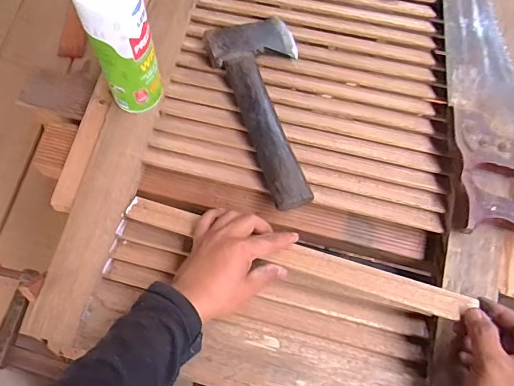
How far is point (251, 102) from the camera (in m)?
0.536
